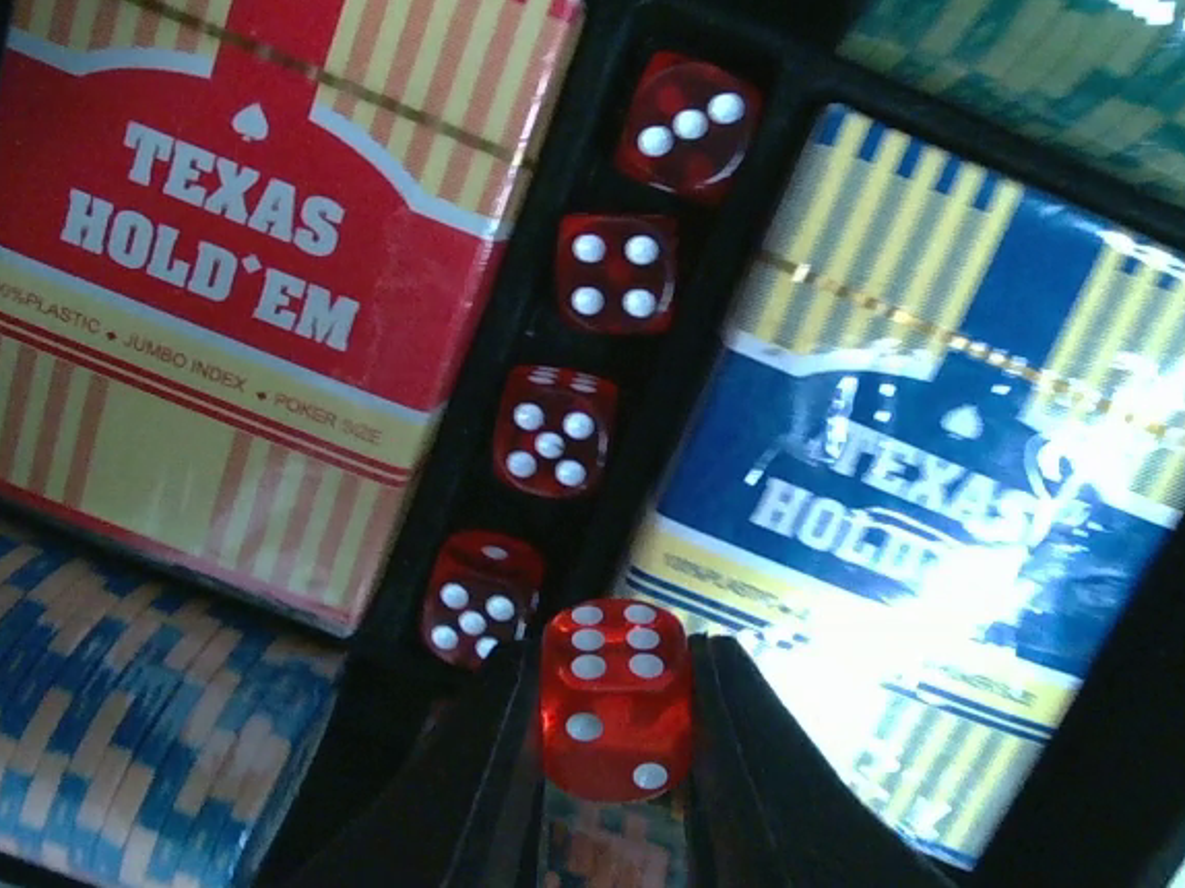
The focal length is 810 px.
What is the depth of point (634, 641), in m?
0.091
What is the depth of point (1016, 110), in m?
0.093
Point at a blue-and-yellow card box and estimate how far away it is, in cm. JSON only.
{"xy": [952, 496], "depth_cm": 10.5}
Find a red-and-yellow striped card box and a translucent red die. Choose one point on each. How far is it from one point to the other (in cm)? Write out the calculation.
Red-and-yellow striped card box: at (232, 248), depth: about 10.2 cm
Translucent red die: at (614, 699), depth: about 8.4 cm
Difference in the image plane: about 7.0 cm
Depth difference = 10.2 - 8.4 = 1.8 cm
Distance = sqrt(difference in the image plane^2 + depth difference^2) = sqrt(7.0^2 + 1.8^2) = 7.2 cm
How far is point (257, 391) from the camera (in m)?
0.106
